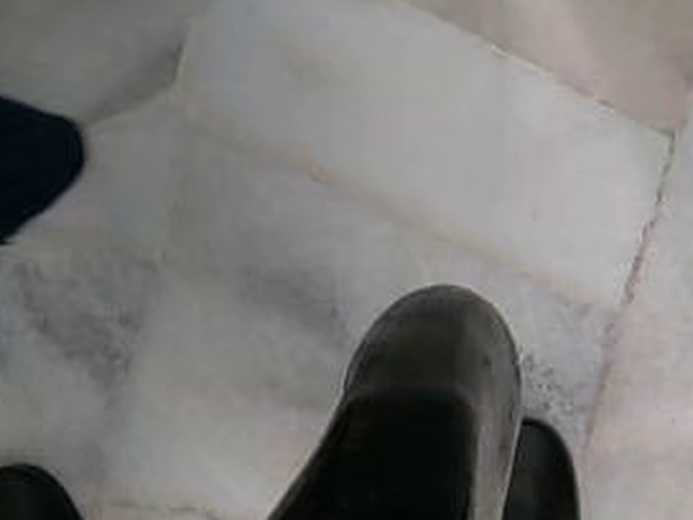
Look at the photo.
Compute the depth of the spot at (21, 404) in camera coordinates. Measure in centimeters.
66.7
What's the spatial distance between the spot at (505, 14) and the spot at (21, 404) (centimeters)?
38.5
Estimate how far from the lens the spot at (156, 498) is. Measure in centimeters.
64.8
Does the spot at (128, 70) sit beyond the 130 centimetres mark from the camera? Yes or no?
No
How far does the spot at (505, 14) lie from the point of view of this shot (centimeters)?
63.2
